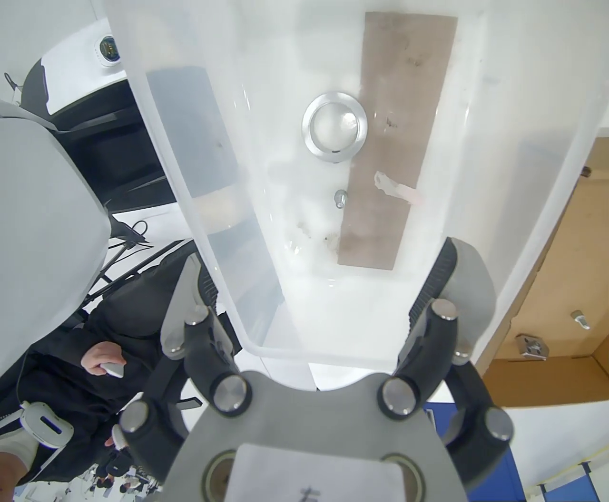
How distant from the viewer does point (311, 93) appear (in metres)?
0.17

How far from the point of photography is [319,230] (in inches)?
9.35

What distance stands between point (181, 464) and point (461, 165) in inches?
9.31

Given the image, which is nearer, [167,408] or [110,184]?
[167,408]

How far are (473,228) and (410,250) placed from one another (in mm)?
60

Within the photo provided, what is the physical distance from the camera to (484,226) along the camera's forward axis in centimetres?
21.4

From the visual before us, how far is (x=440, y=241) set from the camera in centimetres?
22.8

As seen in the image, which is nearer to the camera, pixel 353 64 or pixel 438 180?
pixel 353 64

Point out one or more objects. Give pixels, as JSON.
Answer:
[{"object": "clear bin", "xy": [524, 141]}]

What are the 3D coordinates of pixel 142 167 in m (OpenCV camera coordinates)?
(-0.470, -0.197, 0.605)

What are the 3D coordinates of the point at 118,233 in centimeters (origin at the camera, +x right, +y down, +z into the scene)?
(-66.5, -1.8, 74.1)

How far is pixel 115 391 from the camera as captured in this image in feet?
2.32

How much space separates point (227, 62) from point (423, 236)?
22.7 centimetres

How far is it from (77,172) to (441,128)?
0.34 m

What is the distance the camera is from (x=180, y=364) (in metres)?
0.08

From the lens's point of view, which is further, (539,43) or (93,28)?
(93,28)

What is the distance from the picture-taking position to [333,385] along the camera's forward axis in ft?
1.42

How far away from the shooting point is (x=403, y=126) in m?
0.17
